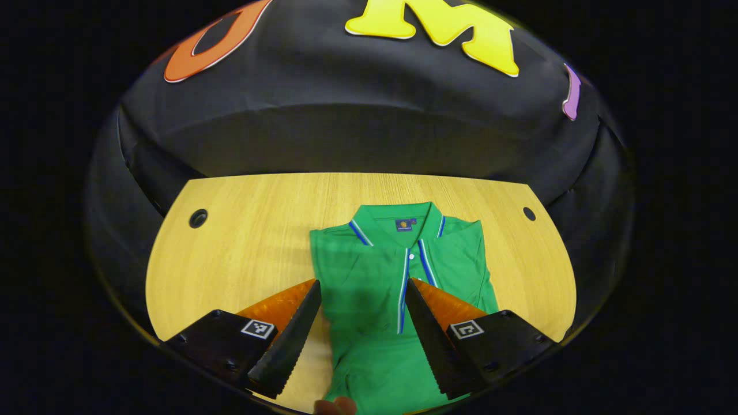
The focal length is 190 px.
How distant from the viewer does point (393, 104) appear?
265 mm

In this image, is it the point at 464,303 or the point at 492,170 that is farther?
the point at 492,170

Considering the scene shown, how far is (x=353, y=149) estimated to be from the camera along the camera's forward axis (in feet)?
1.140

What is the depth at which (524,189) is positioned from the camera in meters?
0.464

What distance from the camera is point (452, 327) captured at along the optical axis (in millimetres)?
66

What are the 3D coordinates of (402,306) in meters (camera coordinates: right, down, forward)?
(0.047, 0.150, 0.218)

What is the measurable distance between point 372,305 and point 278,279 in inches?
5.51

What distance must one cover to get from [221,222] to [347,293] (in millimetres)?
282

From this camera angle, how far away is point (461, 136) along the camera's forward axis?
1.062 ft

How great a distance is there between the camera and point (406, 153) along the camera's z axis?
0.364 metres

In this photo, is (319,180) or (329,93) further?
(319,180)

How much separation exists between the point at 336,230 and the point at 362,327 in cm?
17.5

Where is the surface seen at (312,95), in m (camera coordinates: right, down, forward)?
(-0.092, -0.217, 0.241)

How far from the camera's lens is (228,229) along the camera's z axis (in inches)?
10.69

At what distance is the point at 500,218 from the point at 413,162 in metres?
0.258

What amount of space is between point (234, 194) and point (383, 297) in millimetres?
372

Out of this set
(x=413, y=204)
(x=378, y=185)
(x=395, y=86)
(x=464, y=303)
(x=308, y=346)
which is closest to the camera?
(x=464, y=303)

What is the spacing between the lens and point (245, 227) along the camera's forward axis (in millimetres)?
281

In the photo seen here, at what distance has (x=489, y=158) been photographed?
377mm

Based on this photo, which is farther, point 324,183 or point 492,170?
point 492,170

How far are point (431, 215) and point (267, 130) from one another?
358 millimetres

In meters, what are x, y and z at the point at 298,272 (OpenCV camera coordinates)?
(-0.101, 0.103, 0.241)

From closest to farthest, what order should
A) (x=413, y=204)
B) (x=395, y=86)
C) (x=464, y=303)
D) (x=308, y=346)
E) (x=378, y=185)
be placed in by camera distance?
(x=464, y=303), (x=308, y=346), (x=395, y=86), (x=413, y=204), (x=378, y=185)
